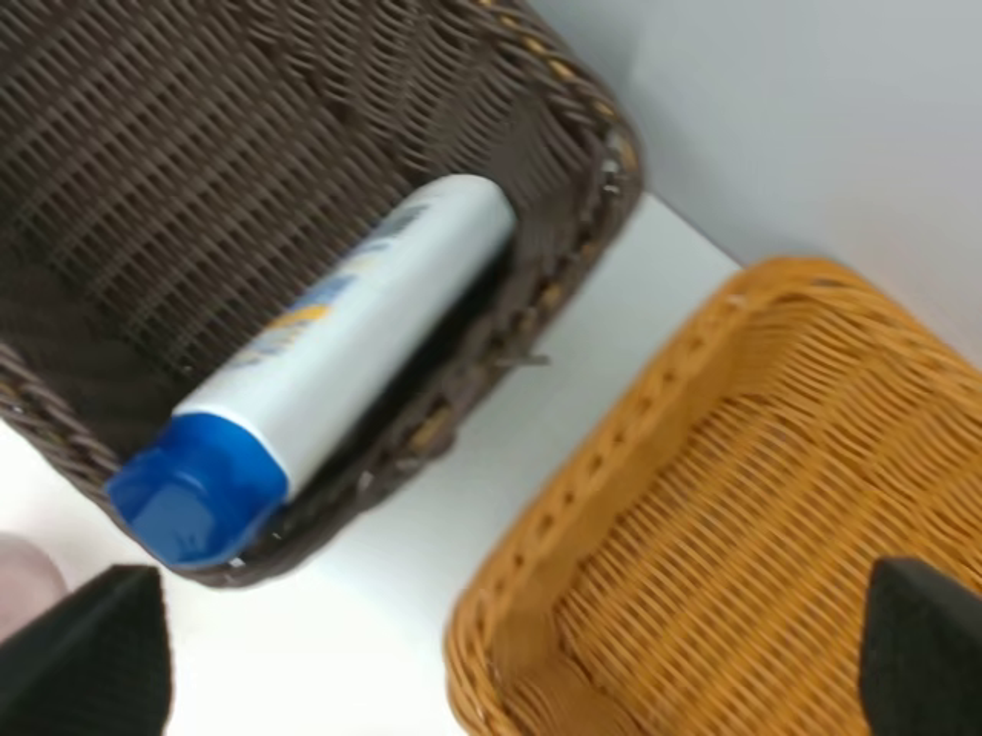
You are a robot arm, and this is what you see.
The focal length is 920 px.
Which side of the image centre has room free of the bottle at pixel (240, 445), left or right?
Right.

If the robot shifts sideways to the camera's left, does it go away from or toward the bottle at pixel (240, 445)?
Toward.

